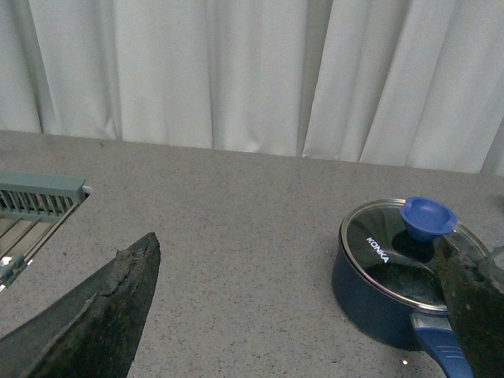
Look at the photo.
1. On screen, relative to the pot at (x=386, y=287), is the lid knob up or down?
(A) down (B) up
(B) up
2. Would a 6.9 centimetres forward shift leave the gripper's fingertips short of the pot at (x=386, y=287)?
(A) Yes (B) No
(A) Yes
3. Horizontal centring check: should the lid knob move left or right, with the camera held still?
(A) left (B) right
(A) left
